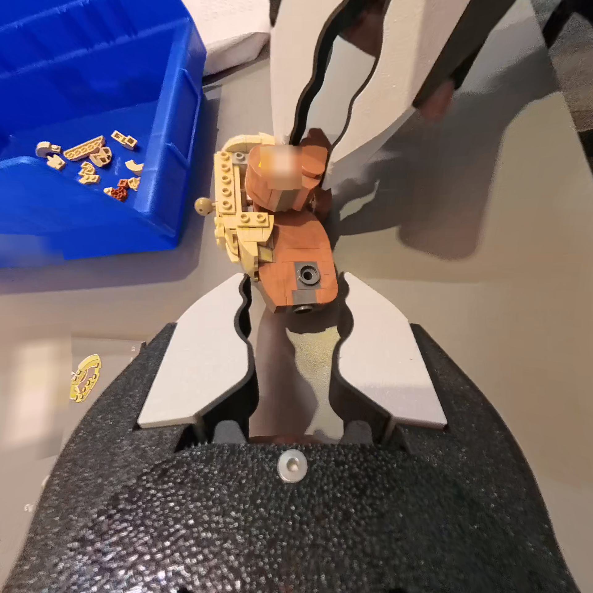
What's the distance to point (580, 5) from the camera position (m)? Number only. 0.264
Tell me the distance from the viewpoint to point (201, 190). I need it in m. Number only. 0.222
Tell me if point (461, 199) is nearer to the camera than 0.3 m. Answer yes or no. Yes.
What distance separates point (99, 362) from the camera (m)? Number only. 0.186
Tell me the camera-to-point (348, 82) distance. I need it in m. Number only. 0.225
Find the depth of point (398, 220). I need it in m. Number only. 0.176
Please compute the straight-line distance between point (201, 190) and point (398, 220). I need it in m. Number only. 0.168
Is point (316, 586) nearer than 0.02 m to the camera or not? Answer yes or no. No.
